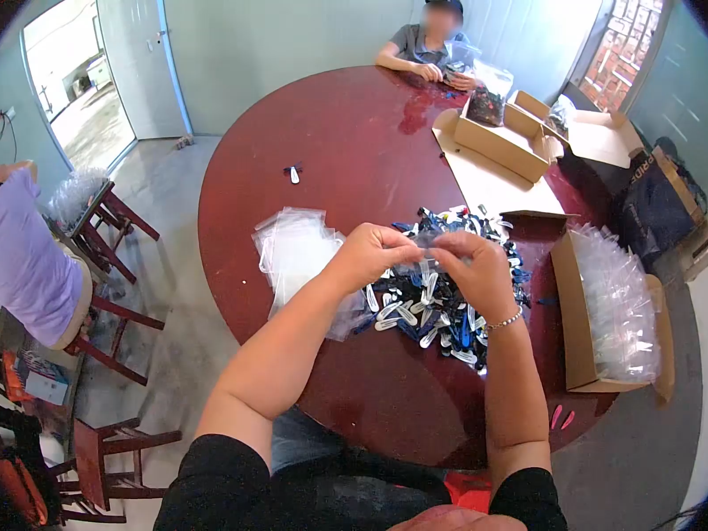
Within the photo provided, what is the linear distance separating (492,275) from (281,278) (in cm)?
30.3

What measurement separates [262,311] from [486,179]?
1.918 feet

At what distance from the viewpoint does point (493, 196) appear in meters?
0.567

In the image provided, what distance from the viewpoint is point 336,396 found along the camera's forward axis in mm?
399

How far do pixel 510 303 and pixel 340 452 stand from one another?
0.362m

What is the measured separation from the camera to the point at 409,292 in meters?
0.413

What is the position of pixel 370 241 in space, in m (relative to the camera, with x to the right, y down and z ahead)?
(0.020, -0.028, 0.329)

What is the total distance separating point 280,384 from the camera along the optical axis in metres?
0.292

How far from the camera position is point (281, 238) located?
1.491 ft

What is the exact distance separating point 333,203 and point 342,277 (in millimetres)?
233

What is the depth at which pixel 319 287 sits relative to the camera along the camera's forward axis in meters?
0.315

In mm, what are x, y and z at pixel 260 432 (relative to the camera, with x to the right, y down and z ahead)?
(-110, 196, 263)

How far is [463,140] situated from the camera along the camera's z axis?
0.644 meters

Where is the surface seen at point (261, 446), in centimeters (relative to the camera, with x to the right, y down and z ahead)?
(-10.8, 20.9, 25.1)

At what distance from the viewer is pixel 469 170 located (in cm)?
61.0

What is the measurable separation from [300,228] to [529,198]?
0.570 metres

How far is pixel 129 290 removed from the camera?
1242 mm
